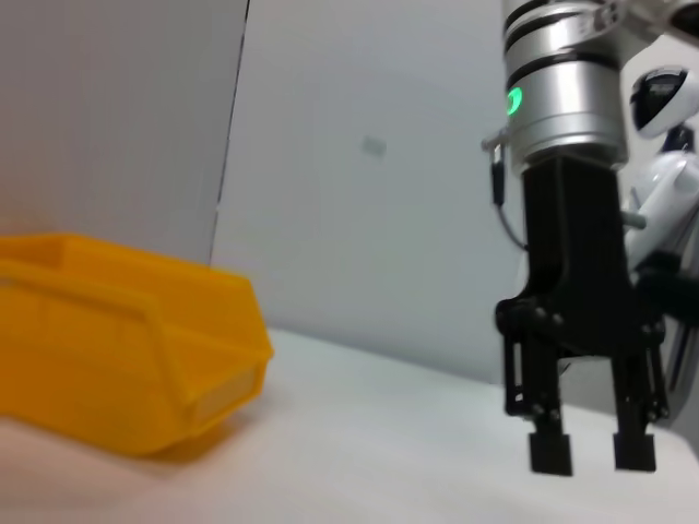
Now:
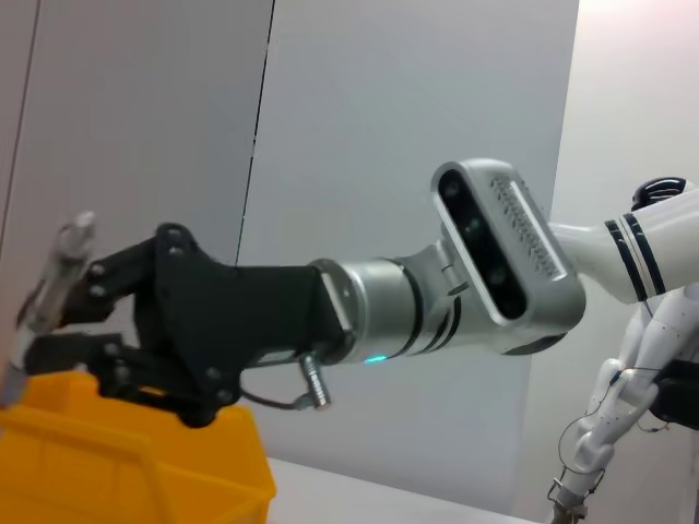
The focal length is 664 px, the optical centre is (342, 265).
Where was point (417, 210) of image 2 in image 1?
[421, 83]
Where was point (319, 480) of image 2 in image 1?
[311, 349]
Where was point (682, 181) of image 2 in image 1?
[686, 70]
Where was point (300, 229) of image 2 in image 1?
[298, 99]
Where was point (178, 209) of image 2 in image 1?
[171, 69]
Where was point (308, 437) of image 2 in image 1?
[300, 308]
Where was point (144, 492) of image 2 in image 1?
[149, 348]
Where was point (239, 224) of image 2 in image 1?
[234, 90]
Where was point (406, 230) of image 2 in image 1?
[409, 105]
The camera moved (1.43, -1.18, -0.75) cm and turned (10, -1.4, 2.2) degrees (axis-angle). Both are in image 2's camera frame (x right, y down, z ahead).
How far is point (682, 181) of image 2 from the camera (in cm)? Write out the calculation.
Match in image 1: (686, 70)
Lens distortion: small
With the camera's turn undone = (686, 70) rotated by (-10, 1.4, -2.2) degrees = (688, 176)
Parallax in x = 688 - 682 = 6 px, too small to triangulate
Depth ≈ 188.7 cm
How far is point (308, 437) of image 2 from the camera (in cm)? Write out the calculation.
Match in image 1: (300, 308)
Lens distortion: small
With the camera's turn undone = (300, 308) rotated by (-10, 1.4, -2.2) degrees = (319, 428)
Parallax in x = 319 - 308 = 11 px
Pixels from centre = 319 - 342 = -23 px
Depth = (focal length · move right - pixels from centre · move ahead) / parallax = (664 · 1.43 - (-23) · (-0.75)) / 11 = (949.52 - 17.25) / 11 = 932.27 / 11 = 84.8 cm
